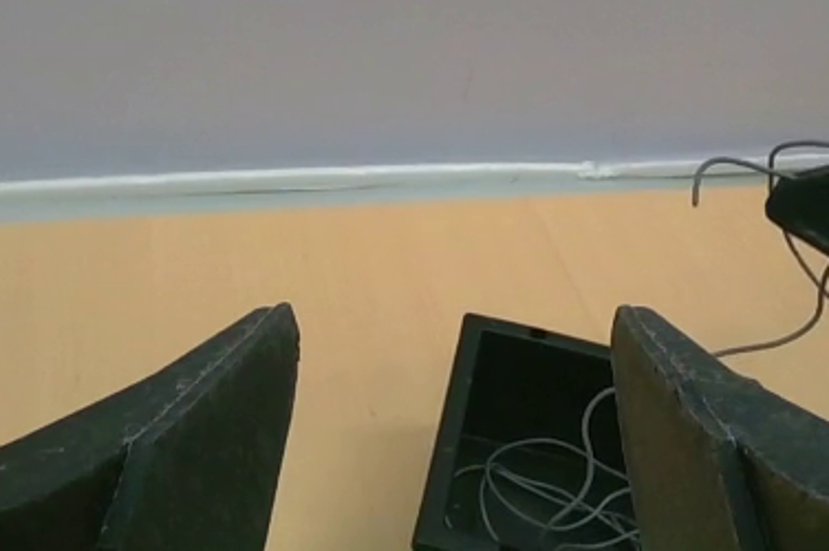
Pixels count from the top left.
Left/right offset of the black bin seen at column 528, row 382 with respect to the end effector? Right 2.5 cm
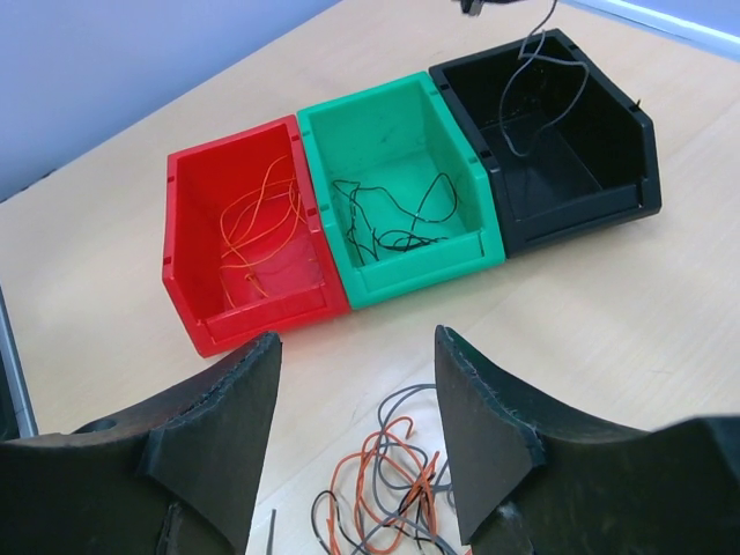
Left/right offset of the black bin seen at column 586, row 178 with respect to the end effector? Right 19.3 cm
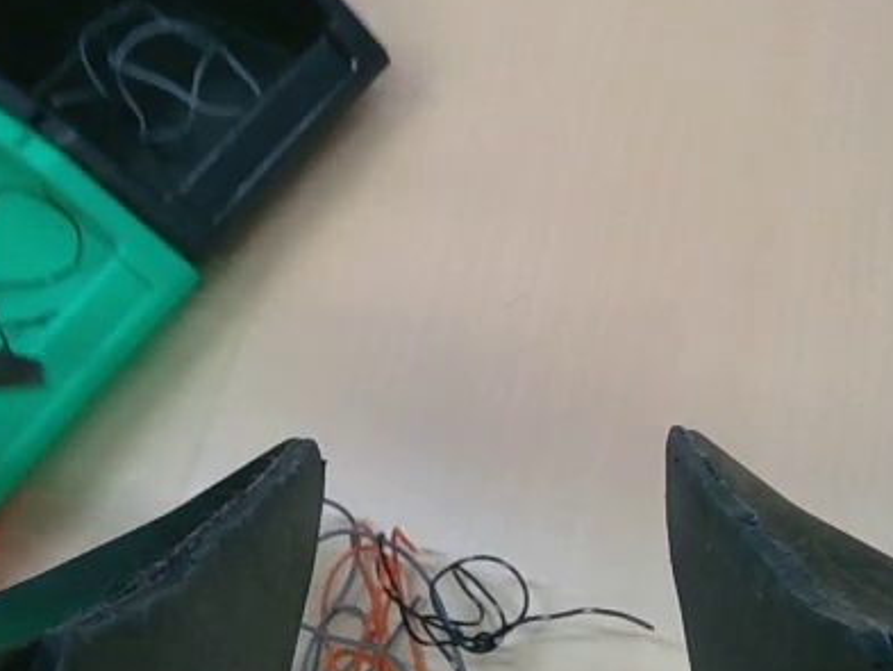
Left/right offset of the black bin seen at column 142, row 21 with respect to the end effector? Left 18.4 cm
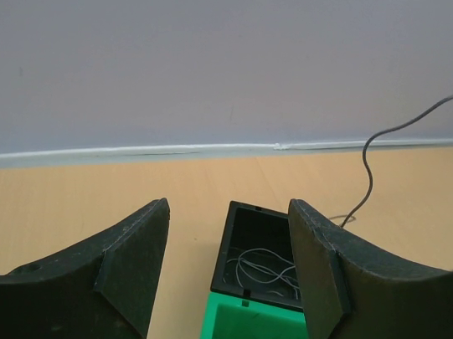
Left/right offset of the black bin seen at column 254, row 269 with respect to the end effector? Right 2.2 cm
